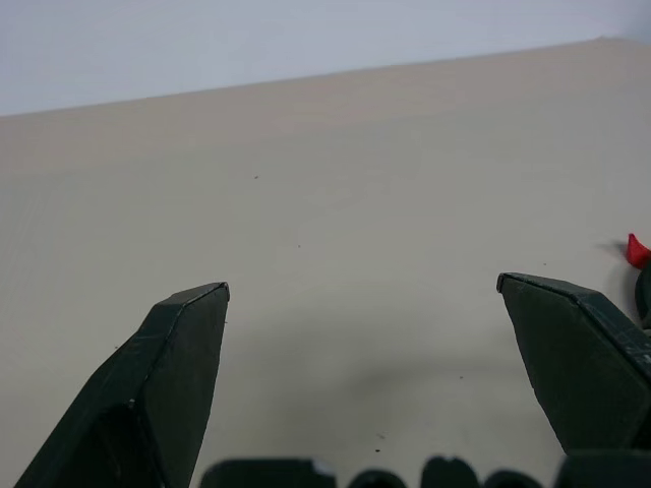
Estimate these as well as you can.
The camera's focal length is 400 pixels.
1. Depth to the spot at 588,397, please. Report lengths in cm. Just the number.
7.1
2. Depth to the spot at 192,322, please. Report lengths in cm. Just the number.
7.9
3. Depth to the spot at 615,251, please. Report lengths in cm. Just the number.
27.0
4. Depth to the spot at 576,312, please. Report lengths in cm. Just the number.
7.3
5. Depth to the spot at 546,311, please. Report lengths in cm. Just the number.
8.4
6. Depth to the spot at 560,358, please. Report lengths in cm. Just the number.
7.9
